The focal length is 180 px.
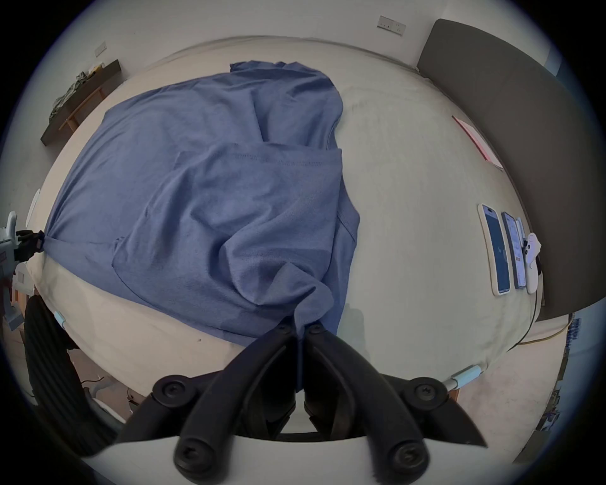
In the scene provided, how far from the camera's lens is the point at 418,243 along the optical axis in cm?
16.5

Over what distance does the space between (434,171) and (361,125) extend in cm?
13.2

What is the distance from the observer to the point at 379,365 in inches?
4.77

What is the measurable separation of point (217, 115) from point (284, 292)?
24.3 centimetres

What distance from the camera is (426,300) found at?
0.474ft

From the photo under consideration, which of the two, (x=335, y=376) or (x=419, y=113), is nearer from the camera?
(x=335, y=376)

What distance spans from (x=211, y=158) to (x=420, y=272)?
234mm

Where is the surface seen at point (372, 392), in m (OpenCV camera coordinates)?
(0.024, 0.051, 0.044)

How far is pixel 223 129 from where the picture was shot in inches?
6.89

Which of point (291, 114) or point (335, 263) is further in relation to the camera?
point (291, 114)

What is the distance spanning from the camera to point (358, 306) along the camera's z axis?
138mm

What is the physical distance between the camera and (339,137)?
210 mm

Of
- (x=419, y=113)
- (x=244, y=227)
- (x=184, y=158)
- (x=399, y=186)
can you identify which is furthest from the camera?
(x=419, y=113)

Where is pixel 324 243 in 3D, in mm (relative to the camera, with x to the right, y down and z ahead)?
(17, 1, 137)

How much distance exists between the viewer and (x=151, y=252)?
119 mm

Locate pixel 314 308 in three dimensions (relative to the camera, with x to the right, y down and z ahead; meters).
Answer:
(0.007, 0.040, 0.104)

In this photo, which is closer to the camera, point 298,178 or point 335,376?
point 335,376

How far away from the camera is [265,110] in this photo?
0.198m

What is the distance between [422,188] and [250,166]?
210mm

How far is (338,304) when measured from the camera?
132mm

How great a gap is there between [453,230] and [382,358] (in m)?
0.179

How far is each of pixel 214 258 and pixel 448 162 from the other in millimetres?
383

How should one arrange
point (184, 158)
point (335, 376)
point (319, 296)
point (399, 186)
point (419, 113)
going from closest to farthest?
1. point (335, 376)
2. point (319, 296)
3. point (184, 158)
4. point (399, 186)
5. point (419, 113)
